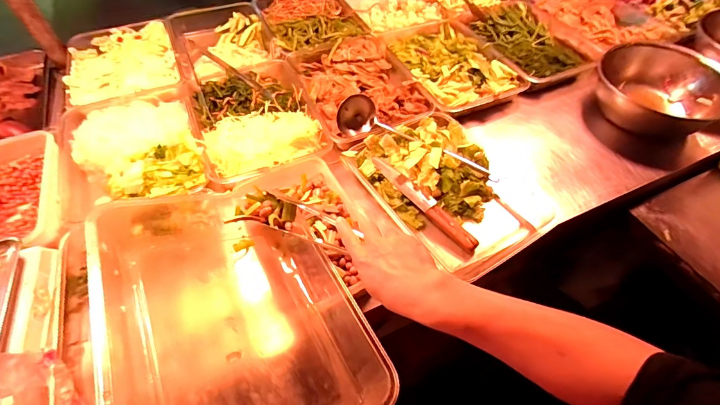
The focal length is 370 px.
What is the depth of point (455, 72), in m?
0.90
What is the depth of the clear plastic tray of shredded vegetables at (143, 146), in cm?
77.1
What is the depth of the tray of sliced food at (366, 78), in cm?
88.4
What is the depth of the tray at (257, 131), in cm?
81.3
